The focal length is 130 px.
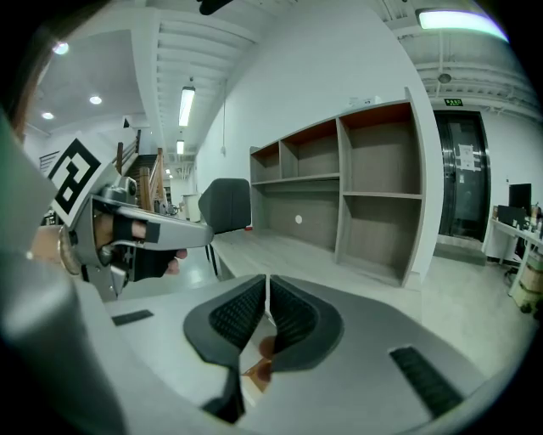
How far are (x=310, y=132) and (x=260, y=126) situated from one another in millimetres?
600

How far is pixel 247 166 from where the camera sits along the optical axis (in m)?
1.13

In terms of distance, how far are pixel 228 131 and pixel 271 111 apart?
2.950ft

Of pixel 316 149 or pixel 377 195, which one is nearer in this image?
pixel 377 195

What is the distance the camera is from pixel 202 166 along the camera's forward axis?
289.2 centimetres

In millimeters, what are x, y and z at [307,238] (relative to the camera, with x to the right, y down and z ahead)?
(202, 131, 699)

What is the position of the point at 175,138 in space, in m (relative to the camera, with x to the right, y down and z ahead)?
(-2.882, -2.275, 2.957)

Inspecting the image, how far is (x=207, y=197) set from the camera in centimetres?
82.4

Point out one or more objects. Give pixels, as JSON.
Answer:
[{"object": "drawer", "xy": [252, 371]}]

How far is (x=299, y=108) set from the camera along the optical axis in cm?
59.0

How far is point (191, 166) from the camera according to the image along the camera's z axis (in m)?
3.95

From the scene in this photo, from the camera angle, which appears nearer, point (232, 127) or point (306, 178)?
point (306, 178)

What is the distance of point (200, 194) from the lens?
313.8cm

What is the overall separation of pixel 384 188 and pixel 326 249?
365 mm

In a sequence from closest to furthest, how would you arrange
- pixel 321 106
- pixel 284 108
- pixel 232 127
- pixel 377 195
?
pixel 377 195
pixel 321 106
pixel 284 108
pixel 232 127

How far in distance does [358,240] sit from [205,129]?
3.40m

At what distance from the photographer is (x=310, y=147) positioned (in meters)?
0.59

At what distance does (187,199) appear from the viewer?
286.7 cm
